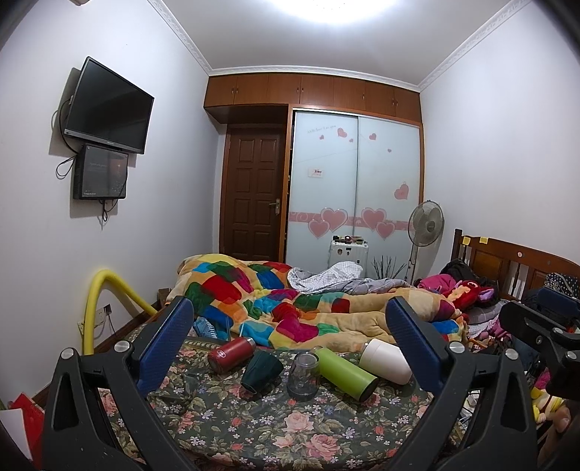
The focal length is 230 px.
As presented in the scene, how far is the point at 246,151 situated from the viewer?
2.890 metres

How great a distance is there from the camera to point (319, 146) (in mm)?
2266

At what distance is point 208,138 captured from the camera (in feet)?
8.284

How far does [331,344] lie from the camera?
2.343 ft

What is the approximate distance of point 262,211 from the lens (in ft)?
9.723

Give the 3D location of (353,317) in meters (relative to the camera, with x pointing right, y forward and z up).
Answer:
(0.260, 0.870, -0.333)

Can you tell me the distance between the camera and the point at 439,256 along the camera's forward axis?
6.128ft

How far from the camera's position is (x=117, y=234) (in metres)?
1.180

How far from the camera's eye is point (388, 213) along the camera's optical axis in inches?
90.60

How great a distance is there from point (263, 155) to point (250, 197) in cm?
57.6

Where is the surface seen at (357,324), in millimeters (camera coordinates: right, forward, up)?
(269, 833, -352)

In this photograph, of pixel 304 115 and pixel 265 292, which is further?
pixel 304 115

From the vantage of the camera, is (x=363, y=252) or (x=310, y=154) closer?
(x=363, y=252)

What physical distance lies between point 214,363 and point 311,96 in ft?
8.271

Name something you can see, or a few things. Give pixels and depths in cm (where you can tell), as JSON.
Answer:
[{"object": "wooden headboard", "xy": [512, 261]}, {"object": "white bottle", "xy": [386, 360], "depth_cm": 42.3}, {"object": "dark green cup", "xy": [262, 369], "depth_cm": 41.7}, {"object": "floral bedspread", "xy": [281, 432]}, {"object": "yellow padded rail", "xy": [91, 309]}, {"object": "colourful patchwork quilt", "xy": [289, 309], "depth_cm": 88.8}]

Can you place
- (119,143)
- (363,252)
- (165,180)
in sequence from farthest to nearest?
(363,252)
(165,180)
(119,143)

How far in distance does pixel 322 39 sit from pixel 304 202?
5.531ft

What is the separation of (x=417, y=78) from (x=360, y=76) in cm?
68.6
